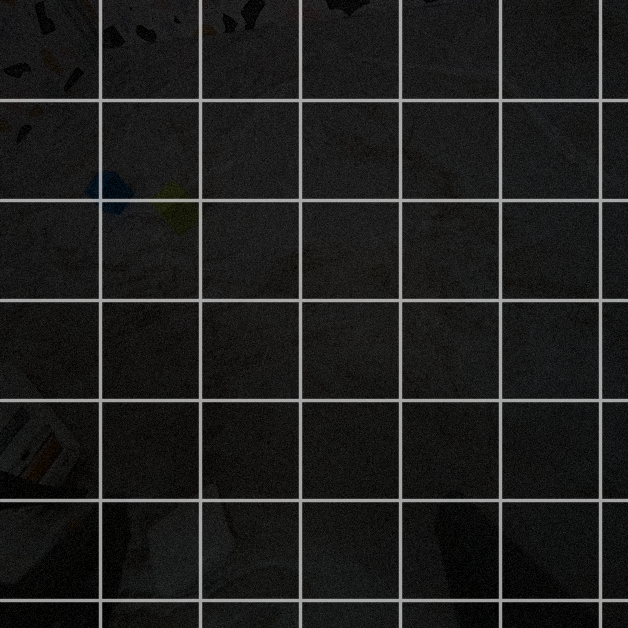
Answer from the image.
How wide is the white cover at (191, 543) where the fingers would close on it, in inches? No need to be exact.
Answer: About 2 inches.
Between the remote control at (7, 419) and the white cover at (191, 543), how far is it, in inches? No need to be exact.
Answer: About 7 inches.
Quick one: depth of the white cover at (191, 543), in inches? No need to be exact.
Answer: About 8 inches.
